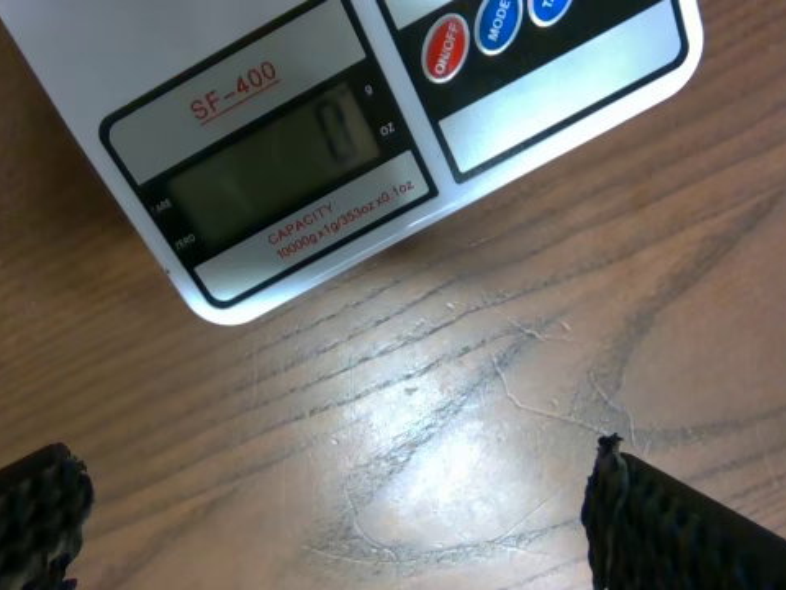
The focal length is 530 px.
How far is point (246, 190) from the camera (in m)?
0.136
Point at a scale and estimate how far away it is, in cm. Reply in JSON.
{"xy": [292, 125], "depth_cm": 13.2}
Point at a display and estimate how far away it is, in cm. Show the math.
Pixel: (256, 179)
Endpoints: (188, 219), (365, 118)
Apparent size = √((365 − 188)² + (219 − 118)²) = 204 px
Actual size ≈ 5.2 cm
Distance = focal length × actual size / apparent size = 530 × 5.2 / 204 = 13.5 cm
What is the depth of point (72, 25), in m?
0.122
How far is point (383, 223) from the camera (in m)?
0.142
